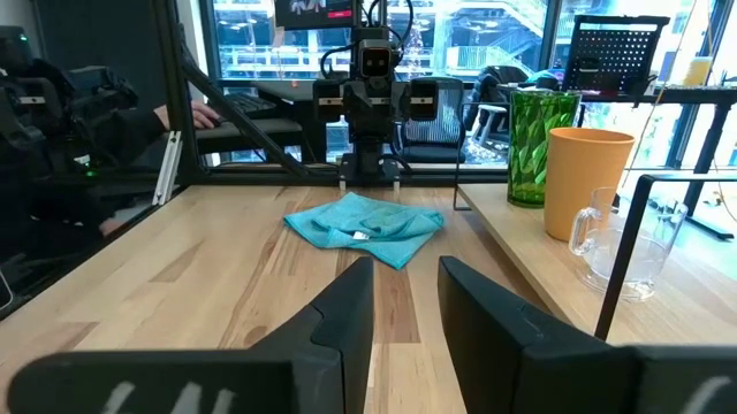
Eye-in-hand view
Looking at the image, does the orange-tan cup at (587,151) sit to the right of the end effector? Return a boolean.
True
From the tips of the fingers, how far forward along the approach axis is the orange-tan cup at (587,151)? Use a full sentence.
In the pointing direction, the distance still to close between the jaws and the orange-tan cup at (587,151) is 29.2 cm.
